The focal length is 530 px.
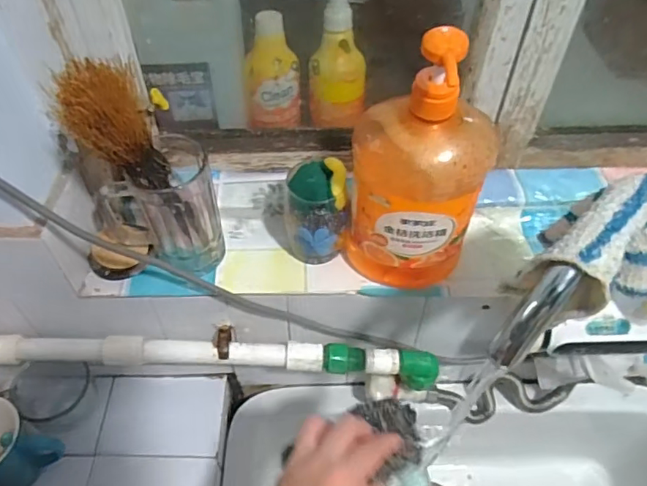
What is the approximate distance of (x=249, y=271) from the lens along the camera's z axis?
58.5 cm

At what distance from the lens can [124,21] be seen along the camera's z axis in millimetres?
508

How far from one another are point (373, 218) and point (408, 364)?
0.19 meters

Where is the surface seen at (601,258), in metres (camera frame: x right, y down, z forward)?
(0.159, 0.009, 0.315)

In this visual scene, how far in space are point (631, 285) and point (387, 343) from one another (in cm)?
30.2

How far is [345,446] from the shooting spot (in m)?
0.40

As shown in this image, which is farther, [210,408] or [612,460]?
[612,460]

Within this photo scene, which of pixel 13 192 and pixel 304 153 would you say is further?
pixel 304 153

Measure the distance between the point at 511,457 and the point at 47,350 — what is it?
743 millimetres

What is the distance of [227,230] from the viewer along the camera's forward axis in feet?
2.02

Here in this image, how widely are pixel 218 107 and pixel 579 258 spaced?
442mm

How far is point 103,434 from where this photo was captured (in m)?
0.65

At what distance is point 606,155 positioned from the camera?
0.64 metres

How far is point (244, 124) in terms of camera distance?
646 mm

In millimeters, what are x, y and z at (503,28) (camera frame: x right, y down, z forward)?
(170, -203, 519)

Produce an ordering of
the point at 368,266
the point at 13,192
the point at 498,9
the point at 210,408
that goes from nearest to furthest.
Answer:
1. the point at 13,192
2. the point at 498,9
3. the point at 368,266
4. the point at 210,408

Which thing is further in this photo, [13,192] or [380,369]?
[380,369]

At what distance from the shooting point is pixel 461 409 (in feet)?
2.29

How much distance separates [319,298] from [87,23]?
35.3 cm

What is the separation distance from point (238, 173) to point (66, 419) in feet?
1.21

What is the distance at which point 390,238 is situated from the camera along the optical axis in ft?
1.67

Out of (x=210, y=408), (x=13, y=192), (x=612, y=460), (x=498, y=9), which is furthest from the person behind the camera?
(x=612, y=460)

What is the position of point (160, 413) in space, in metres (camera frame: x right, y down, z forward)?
(-0.209, 0.219, 0.669)
